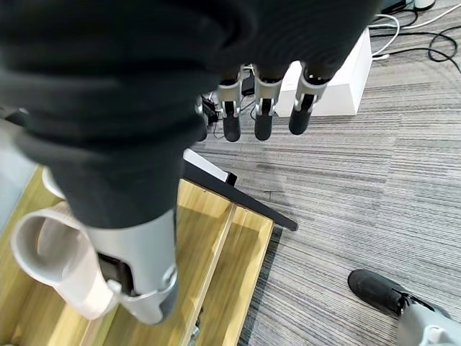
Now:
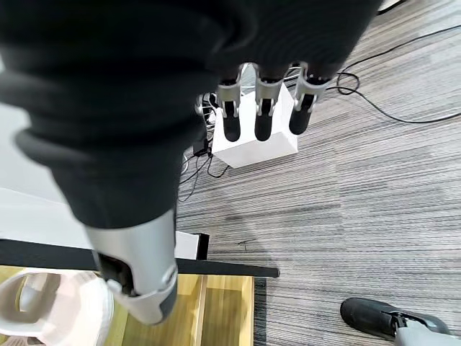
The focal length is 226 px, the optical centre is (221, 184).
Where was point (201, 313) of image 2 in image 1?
[224, 236]
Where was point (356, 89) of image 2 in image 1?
[452, 57]
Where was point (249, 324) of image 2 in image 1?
[259, 261]
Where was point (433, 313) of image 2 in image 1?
[443, 306]
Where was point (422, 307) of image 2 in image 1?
[434, 297]
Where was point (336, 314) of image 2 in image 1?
[342, 278]
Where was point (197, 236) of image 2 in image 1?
[225, 173]
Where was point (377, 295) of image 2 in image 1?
[391, 274]
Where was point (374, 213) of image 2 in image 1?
[420, 198]
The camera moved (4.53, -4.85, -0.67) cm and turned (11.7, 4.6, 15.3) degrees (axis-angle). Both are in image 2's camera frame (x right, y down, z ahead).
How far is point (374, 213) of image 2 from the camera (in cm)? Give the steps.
Match in image 1: (420, 198)
Lens distortion: small
Without the rotation = (420, 198) rotated by (-11.7, -4.6, -15.3) degrees = (394, 194)
Shift in x = 394 - 374 = 20 px
Pixels from centre = 394 - 221 = 173 px
Depth = (focal length · move right - pixels from centre · move ahead) / shift = (226 · 4.53 - 173 · (-0.67)) / 20 = (1023.78 - (-115.91)) / 20 = 1139.69 / 20 = 57.0 cm
